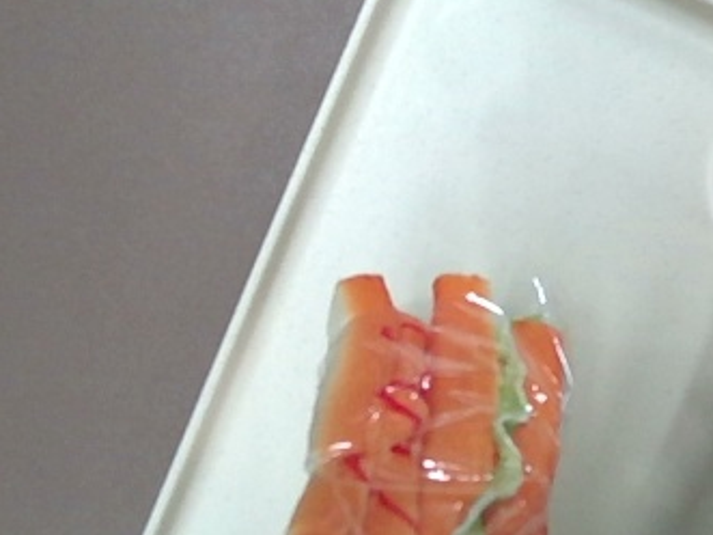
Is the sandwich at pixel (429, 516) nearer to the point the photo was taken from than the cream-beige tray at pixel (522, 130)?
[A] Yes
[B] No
[A]
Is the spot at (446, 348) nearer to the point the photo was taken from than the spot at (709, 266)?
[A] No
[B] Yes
[B]
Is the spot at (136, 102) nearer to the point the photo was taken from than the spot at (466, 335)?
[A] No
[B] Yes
[A]
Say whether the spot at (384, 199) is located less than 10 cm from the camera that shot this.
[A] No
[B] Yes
[A]
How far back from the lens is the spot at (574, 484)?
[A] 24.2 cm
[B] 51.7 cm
[A]
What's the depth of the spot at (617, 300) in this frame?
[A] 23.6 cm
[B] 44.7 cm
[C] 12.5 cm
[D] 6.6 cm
[A]
